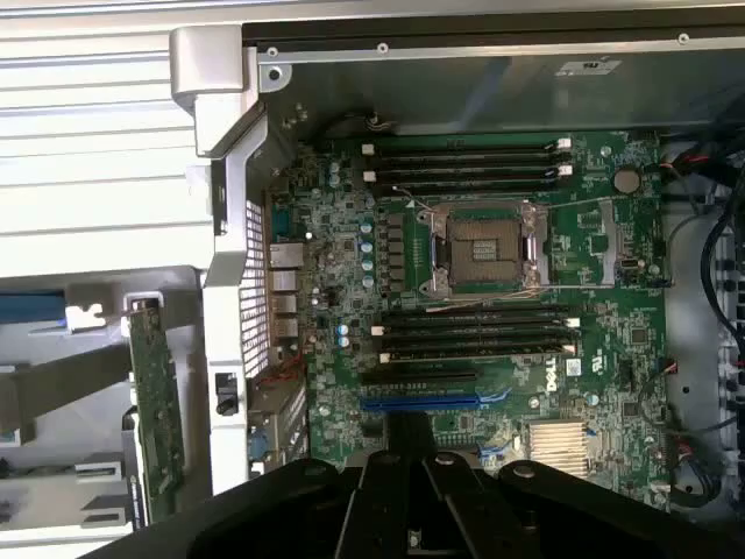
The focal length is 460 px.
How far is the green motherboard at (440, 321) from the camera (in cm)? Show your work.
Real size ≈ 28.5 cm
Endpoints: (298, 323), (664, 319)
Apparent size = √((664 − 298)² + (323 − 319)²) = 366 px
Distance = focal length × real size / apparent size = 460 × 28.5 / 366 = 35.8 cm
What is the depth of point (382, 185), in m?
0.351
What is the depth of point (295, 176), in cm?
35.5
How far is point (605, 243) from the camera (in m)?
0.353
